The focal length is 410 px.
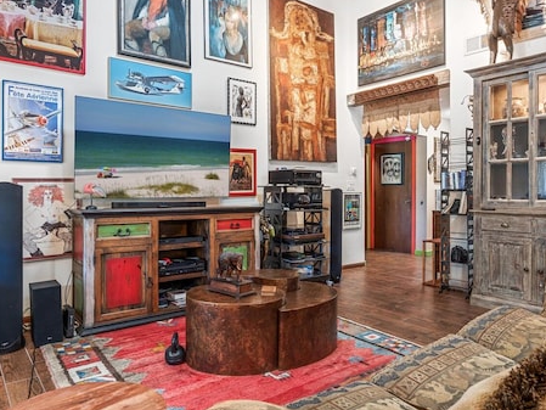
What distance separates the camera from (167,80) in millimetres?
4146

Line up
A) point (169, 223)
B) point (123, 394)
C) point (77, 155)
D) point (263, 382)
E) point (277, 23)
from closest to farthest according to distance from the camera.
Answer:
point (123, 394) < point (263, 382) < point (77, 155) < point (169, 223) < point (277, 23)

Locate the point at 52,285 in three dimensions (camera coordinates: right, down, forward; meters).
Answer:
(-1.61, 0.58, 3.10)

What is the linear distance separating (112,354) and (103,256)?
2.55 ft

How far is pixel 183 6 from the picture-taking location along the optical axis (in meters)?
4.21

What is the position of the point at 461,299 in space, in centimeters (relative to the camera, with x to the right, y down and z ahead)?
(191, 95, 423)

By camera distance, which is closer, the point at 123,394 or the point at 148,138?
the point at 123,394

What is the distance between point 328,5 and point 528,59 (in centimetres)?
288

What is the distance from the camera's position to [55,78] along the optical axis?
3.53 metres

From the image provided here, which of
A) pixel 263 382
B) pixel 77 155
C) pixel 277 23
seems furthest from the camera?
pixel 277 23

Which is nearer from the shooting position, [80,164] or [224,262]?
[224,262]

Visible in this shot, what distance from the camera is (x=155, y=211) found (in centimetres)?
350

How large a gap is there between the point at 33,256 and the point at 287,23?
3.82m

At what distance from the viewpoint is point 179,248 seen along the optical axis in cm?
388

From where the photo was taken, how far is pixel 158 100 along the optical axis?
13.4 feet

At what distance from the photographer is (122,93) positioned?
388 centimetres

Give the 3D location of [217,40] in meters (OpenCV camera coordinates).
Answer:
(-0.62, -1.81, 4.48)

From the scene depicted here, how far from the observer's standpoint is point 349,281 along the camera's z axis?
5082 millimetres

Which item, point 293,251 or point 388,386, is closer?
point 388,386

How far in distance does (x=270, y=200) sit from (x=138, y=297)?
190 centimetres

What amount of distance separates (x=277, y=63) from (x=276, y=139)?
933 mm

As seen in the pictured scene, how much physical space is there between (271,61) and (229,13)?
74 cm

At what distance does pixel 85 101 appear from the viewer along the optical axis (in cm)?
343
